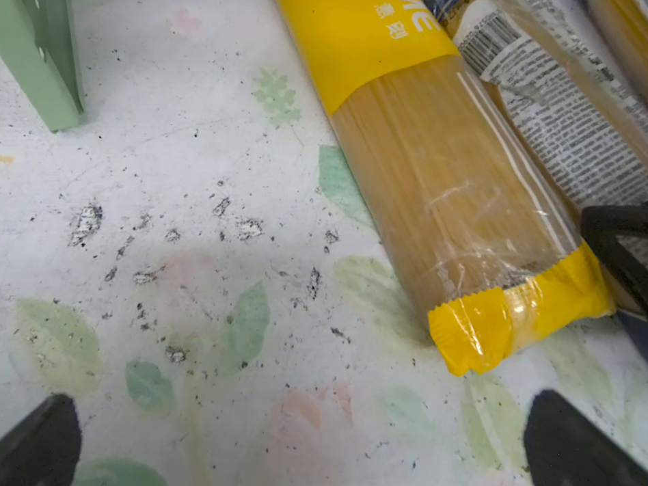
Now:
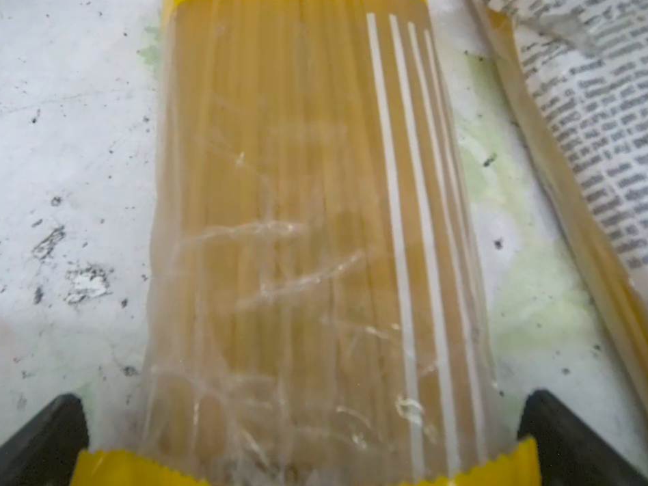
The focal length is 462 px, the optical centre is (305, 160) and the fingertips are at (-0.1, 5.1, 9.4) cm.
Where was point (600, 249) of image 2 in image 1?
[563, 197]
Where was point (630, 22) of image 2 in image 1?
[557, 87]
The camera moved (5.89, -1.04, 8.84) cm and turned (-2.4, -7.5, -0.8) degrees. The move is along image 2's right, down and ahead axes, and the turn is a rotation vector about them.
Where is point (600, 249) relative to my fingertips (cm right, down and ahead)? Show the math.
Same point in image 1: (563, 197)
Lens distortion: small
Corrected for the turn = (563, 197) rotated by (2.4, 7.5, 0.8) degrees = (648, 184)
Disparity in y = 184 - 249 = -65 px
Pixels from centre = 184 - 160 = 24 px
Depth = (focal length * move down - pixels from centre * move ahead) / disparity = (462 * (-1.04) - 24 * 8.84) / (-65) = (-480.48 - 212.16) / (-65) = -692.64 / (-65) = 10.7 cm
Right of the camera = (x - centre x) * depth / focal length = (600 - 305) * 10.7 / 462 = 6.8 cm
Down from the camera = (y - centre y) * depth / focal length = (249 - 160) * 10.7 / 462 = 2.1 cm
From the fingertips = (right, down, depth) - fingertips = (6.8, 2.1, 10.7) - (-0.1, 5.1, 9.4) = (6.9, -3.0, 1.3) cm
Between the fingers? no
